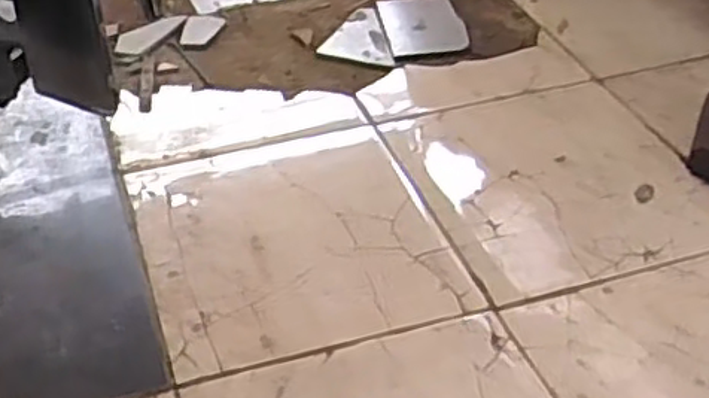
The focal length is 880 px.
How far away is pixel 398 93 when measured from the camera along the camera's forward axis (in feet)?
4.798

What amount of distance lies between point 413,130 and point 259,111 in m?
0.251

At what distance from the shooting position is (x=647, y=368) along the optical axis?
3.534 ft

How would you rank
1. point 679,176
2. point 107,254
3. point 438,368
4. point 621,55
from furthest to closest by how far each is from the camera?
point 621,55, point 679,176, point 107,254, point 438,368

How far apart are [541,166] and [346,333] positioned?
43.9 centimetres

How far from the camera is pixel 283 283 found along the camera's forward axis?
116.3cm

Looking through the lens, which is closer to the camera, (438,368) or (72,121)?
(438,368)

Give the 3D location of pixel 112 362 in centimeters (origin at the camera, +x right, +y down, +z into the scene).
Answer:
(-29.0, 19.6, 104.4)

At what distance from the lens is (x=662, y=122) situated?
143.0cm

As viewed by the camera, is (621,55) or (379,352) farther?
(621,55)

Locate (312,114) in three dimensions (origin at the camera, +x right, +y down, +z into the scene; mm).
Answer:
(-70, -139, 1441)

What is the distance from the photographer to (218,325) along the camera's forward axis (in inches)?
43.25

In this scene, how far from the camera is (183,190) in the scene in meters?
1.297

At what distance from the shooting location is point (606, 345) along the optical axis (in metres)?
1.104

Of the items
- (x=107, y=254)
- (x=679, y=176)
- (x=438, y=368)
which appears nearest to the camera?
(x=438, y=368)

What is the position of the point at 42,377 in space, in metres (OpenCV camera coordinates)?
(-0.366, 0.210, 1.015)

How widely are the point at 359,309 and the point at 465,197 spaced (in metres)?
0.273

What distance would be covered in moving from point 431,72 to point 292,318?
1.840 feet

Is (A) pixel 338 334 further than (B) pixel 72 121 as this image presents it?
No

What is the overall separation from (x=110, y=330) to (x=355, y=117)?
55.2 cm

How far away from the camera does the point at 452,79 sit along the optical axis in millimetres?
1487

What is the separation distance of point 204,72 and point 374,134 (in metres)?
0.349

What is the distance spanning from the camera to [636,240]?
1.254 metres
